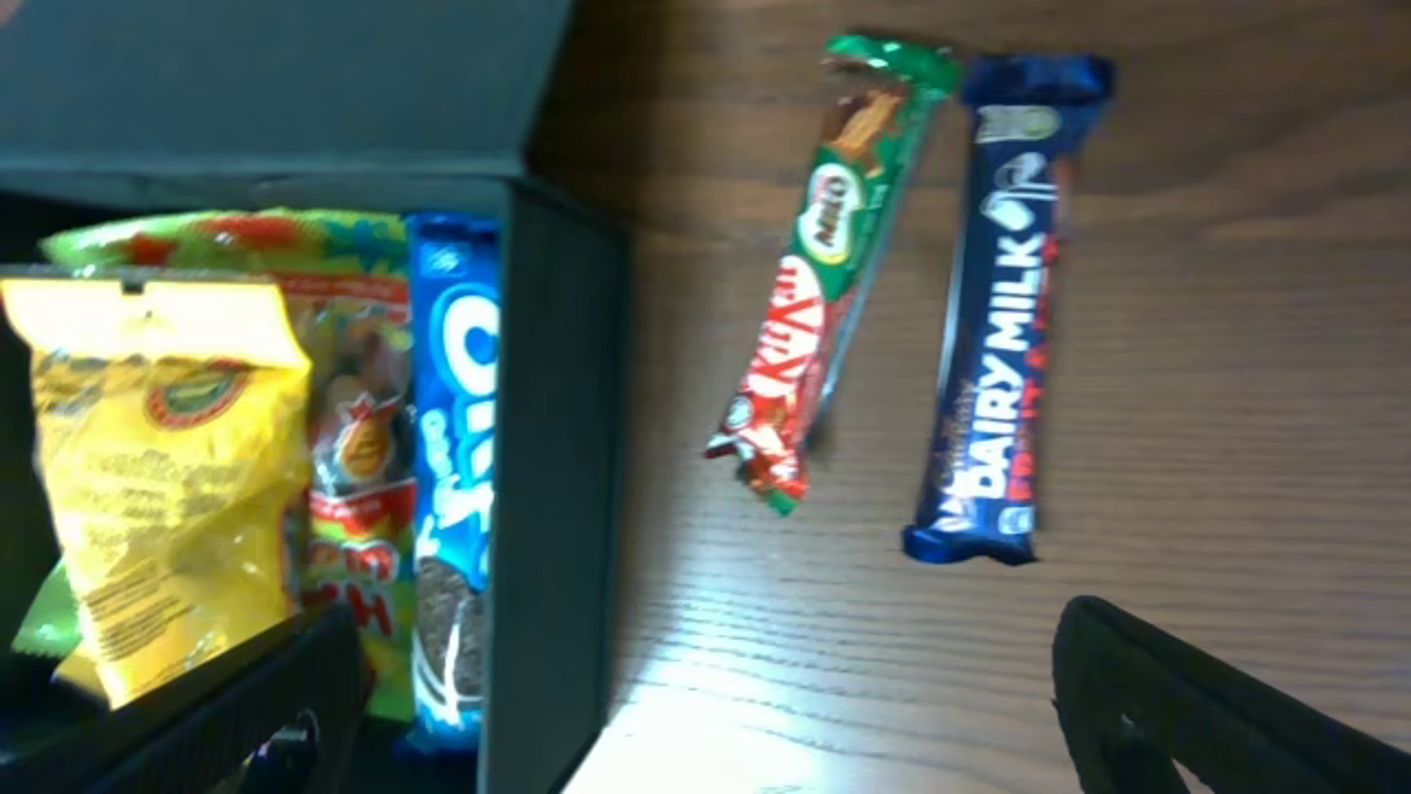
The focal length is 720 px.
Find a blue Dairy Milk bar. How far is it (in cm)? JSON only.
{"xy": [997, 309], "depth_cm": 19.5}
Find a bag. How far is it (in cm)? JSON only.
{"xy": [168, 420], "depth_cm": 20.6}
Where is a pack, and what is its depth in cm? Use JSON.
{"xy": [450, 550], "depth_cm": 22.4}
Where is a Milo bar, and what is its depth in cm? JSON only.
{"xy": [821, 279], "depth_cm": 20.5}
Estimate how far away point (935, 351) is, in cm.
22.2
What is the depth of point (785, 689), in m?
0.24
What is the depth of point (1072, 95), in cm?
19.0
